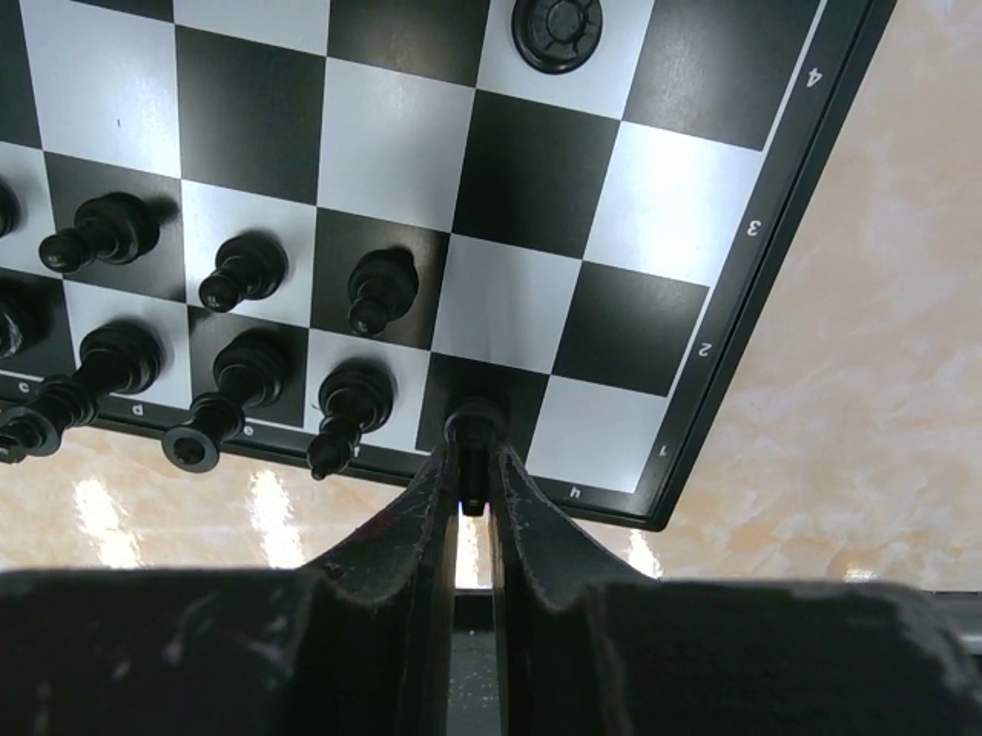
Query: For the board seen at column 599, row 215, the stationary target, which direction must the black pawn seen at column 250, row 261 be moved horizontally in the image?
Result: right
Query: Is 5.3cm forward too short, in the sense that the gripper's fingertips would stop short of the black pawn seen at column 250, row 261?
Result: No
